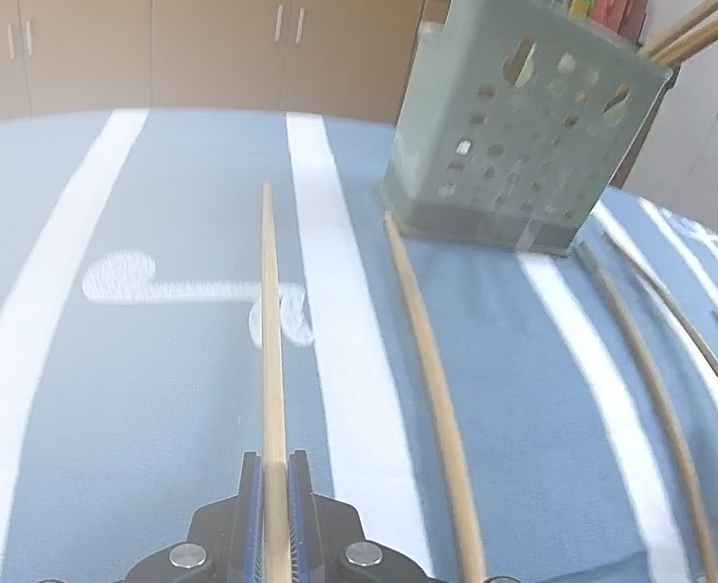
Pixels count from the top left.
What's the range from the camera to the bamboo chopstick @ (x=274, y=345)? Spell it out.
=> one hundred fifty millimetres
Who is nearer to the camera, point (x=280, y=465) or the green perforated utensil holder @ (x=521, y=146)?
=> point (x=280, y=465)
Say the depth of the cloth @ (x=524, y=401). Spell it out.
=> one hundred seventy-nine millimetres
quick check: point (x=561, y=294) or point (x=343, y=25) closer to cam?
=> point (x=561, y=294)
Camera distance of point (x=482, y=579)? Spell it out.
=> one hundred sixteen millimetres
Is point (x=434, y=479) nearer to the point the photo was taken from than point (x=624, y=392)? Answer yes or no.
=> yes
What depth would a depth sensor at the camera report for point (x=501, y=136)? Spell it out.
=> two hundred ten millimetres
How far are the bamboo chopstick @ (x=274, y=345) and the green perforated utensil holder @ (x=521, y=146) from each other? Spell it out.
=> one hundred sixty millimetres
